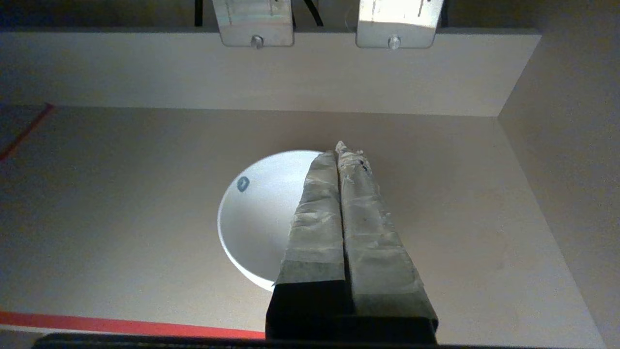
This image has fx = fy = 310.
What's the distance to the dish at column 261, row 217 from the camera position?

26 cm

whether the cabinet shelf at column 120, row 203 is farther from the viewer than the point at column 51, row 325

yes

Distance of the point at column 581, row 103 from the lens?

24 cm

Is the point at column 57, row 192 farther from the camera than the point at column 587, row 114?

yes

